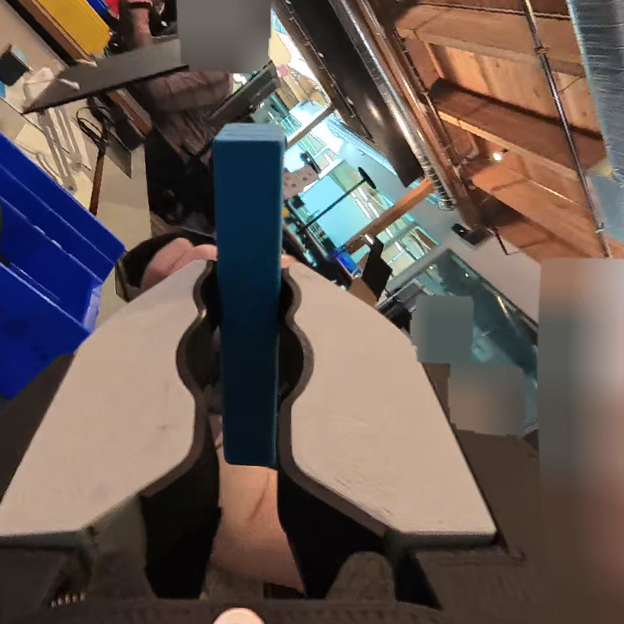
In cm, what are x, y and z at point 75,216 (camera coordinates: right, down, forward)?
(-26.3, -10.6, 50.5)

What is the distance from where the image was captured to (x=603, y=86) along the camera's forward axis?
2784 mm

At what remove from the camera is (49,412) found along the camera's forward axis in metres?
0.076

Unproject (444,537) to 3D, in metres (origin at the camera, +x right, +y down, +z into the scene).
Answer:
(0.016, 0.029, 0.067)

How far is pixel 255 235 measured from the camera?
110mm

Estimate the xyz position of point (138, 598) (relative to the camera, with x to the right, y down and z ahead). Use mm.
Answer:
(-20, 32, 53)

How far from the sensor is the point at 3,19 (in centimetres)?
120.3

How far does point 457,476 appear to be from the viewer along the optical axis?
75 mm

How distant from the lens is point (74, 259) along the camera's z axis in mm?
519

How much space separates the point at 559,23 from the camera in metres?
3.902

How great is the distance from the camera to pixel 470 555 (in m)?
0.066

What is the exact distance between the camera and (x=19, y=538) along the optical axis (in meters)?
0.059
